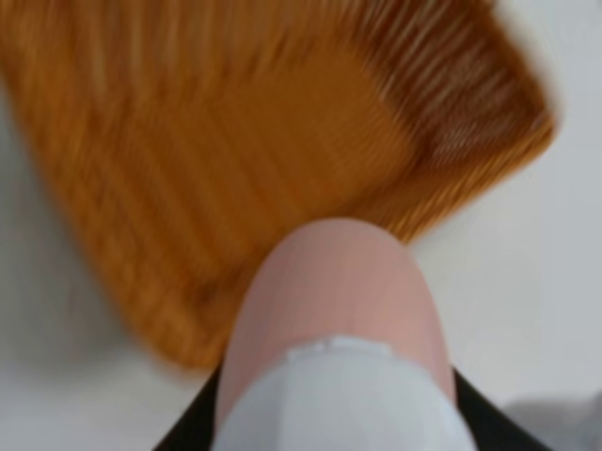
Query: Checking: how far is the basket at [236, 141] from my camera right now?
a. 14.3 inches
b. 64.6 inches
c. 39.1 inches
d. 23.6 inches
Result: a.
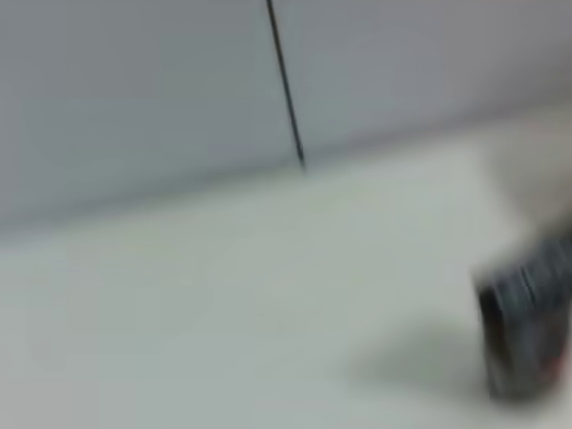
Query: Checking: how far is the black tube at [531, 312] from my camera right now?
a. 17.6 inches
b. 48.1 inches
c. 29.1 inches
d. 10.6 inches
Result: a.
